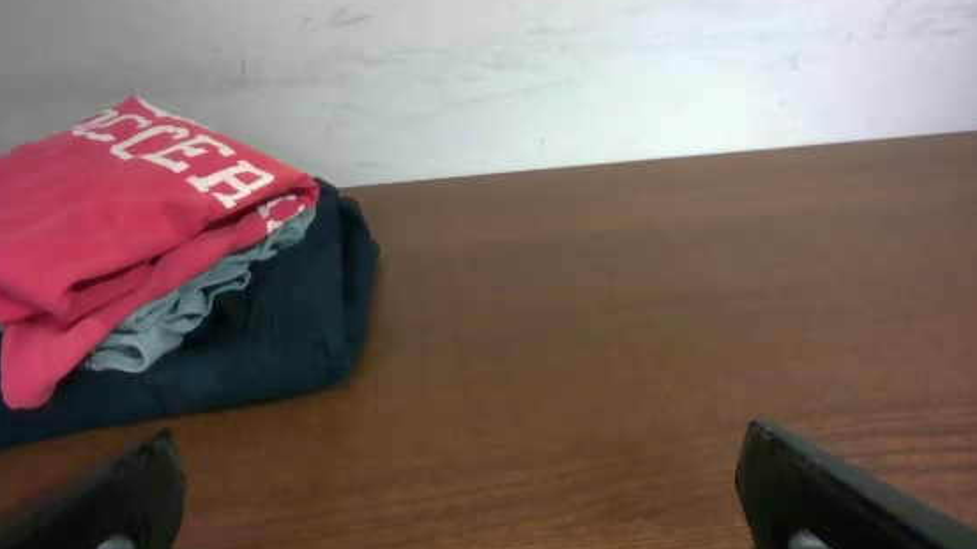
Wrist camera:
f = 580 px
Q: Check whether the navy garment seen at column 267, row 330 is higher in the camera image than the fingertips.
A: yes
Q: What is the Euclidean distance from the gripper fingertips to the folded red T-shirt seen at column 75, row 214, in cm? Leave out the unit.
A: 30.5
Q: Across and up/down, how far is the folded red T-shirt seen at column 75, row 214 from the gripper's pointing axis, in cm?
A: left by 21.1 and down by 4.5
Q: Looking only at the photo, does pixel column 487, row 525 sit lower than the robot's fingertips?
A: yes
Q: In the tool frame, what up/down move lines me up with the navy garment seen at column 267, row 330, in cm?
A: down by 12.3
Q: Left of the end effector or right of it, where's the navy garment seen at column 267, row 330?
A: left
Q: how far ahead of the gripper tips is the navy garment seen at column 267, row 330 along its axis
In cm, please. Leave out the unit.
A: 21.8
